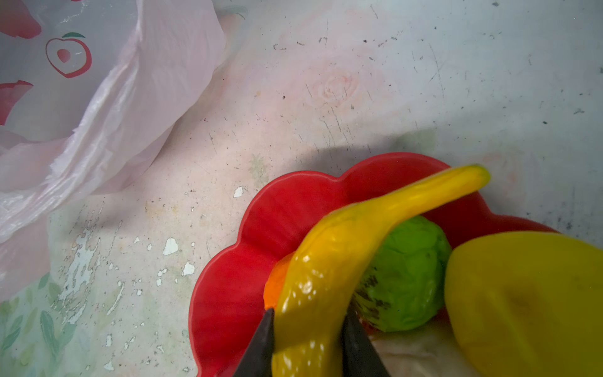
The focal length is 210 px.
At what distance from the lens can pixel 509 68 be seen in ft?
0.56

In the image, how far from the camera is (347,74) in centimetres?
21.1

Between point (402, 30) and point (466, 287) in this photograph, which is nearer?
point (466, 287)

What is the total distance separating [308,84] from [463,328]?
22.0 cm

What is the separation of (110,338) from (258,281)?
0.22 meters

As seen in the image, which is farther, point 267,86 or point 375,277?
point 267,86

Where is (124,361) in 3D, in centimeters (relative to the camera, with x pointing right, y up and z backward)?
(-20.3, -17.1, -23.4)

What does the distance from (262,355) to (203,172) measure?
217 millimetres

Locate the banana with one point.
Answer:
[342, 248]

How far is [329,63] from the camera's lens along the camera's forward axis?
8.64 inches

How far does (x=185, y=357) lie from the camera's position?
8.42 inches

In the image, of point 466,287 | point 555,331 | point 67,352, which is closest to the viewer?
point 555,331

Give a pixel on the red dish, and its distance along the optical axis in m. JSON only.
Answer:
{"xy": [261, 221], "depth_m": 0.166}

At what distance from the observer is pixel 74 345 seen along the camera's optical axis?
10.21 inches

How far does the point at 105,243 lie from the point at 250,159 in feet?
0.73

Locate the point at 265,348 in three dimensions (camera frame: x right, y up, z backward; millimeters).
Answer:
(-14, -47, -71)

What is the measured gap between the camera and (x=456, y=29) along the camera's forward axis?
0.19 meters

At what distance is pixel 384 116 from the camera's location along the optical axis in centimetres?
19.4

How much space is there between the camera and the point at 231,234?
221 mm
